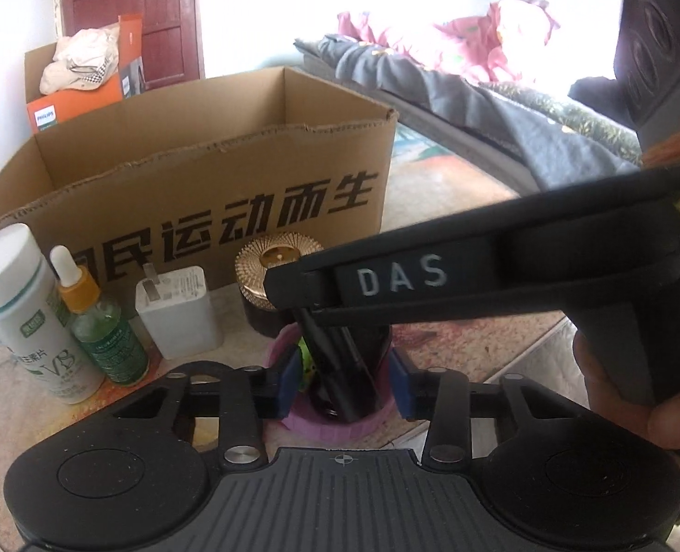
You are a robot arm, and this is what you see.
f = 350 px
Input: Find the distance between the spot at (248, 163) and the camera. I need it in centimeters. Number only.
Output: 18.7
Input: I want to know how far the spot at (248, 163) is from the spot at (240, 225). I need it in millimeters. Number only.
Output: 44
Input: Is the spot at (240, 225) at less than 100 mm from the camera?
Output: No.
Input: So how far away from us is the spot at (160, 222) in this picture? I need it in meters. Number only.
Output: 0.182
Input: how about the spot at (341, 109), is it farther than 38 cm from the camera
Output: No.
